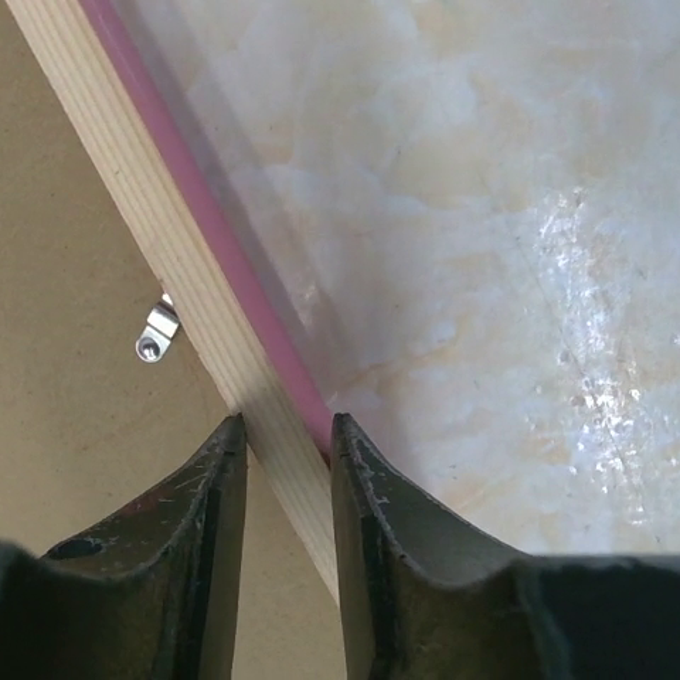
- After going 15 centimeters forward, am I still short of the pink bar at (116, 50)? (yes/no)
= No
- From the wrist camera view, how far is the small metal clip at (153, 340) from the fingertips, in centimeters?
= 4.7
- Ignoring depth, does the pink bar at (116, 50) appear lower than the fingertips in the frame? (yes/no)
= No
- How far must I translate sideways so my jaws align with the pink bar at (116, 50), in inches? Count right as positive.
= -1.6
